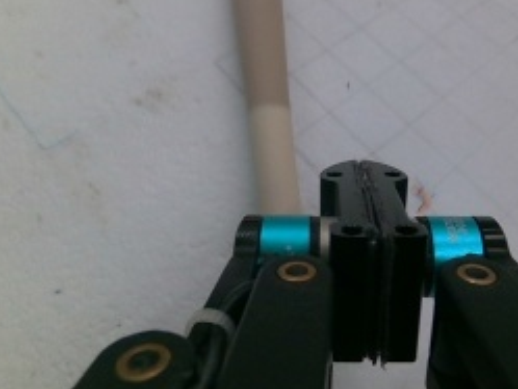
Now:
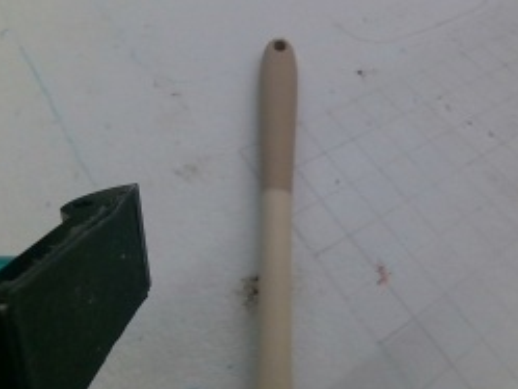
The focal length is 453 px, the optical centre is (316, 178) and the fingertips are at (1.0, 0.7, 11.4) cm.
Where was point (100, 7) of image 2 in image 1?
out of view
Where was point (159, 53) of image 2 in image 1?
out of view
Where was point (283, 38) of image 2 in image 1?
out of view
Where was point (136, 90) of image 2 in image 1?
[69, 2]
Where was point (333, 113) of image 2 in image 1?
out of view
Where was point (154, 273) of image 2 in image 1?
[128, 237]
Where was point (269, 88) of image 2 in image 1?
out of view
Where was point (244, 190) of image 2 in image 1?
[228, 113]
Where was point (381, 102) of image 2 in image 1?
out of view
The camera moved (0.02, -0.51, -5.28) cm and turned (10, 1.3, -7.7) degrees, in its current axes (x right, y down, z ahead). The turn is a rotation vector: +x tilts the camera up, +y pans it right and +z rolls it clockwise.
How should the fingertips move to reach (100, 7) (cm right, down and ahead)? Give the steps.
Same point in image 1: out of view, so can't triangulate
Estimated depth ≈ 29.4 cm
Right of the camera = (x - centre x) · depth / focal length = (100 - 316) · 29.4 / 453 = -14.0 cm
Down from the camera = (y - centre y) · depth / focal length = (7 - 178) · 29.4 / 453 = -11.1 cm
From the fingertips = (right, down, depth) - fingertips = (-14.0, -11.1, 29.4) - (1.0, 0.7, 11.4) = (-15.0, -11.8, 18.0) cm
Would the fingertips close on that exact spot? no
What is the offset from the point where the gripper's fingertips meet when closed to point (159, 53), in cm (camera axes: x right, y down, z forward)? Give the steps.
Same point in image 1: out of view, so can't triangulate
Estimated depth ≈ 27.4 cm
Right of the camera ≈ -9.6 cm
Down from the camera ≈ -7.7 cm
From the fingertips = (right, down, depth) - fingertips = (-9.6, -7.7, 27.4) - (1.0, 0.7, 11.4) = (-10.6, -8.4, 16.0) cm
Would the fingertips close on that exact spot? no
